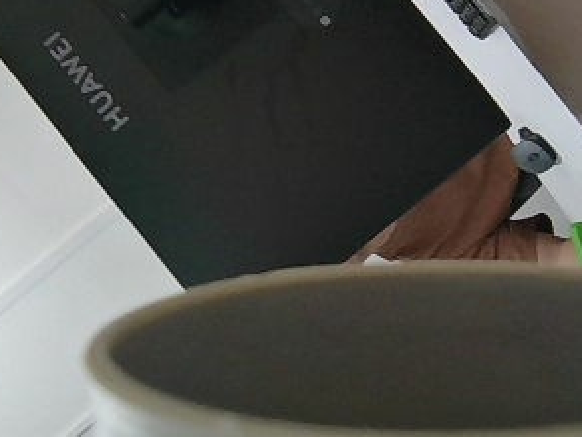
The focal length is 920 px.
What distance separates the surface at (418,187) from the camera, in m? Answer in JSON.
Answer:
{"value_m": 0.803}
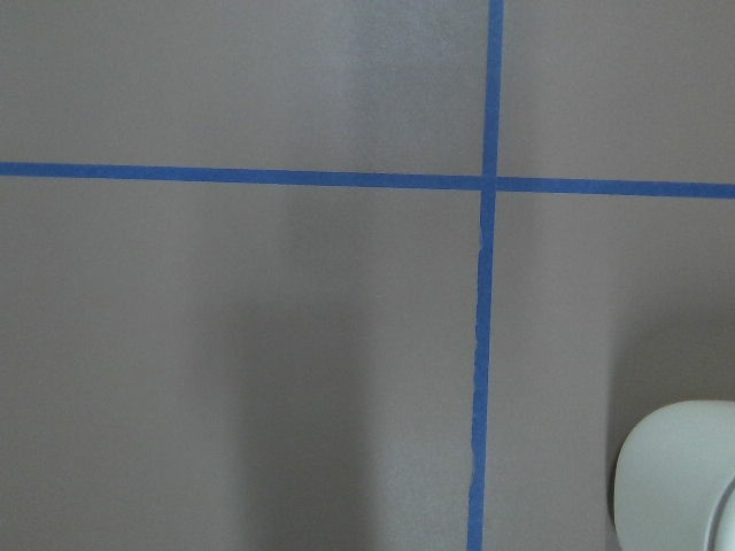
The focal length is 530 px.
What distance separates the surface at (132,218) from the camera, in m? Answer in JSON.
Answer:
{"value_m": 0.384}
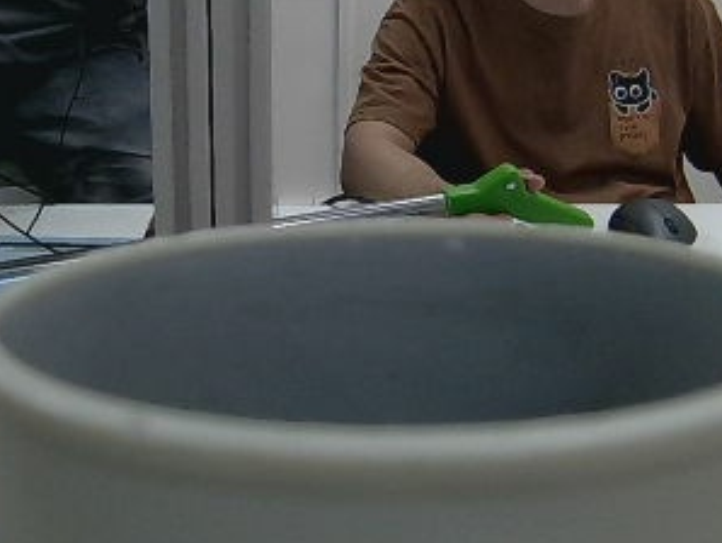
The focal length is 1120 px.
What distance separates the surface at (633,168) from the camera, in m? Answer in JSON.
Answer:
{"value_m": 1.516}
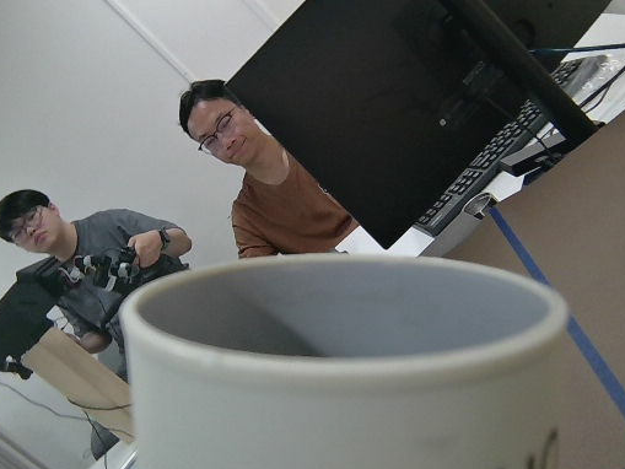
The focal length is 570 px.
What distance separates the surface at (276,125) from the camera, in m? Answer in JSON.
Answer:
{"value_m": 0.734}
